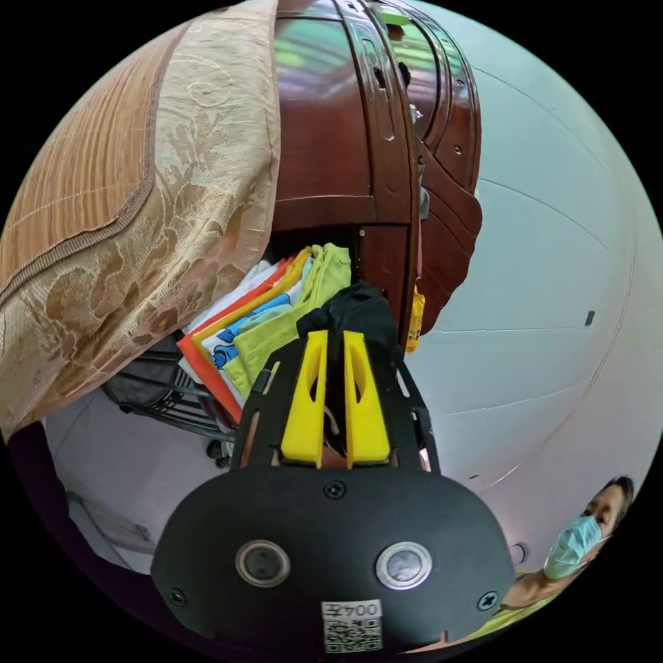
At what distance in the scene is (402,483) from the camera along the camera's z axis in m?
0.05

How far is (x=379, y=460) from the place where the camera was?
0.196 ft

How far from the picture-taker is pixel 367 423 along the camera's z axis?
7.2cm

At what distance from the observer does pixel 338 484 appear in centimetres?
4.7

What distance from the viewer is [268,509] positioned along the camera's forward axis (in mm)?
39

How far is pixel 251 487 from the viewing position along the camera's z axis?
0.04 metres

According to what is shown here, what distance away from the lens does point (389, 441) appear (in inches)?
2.55

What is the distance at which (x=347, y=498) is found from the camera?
4.3 centimetres
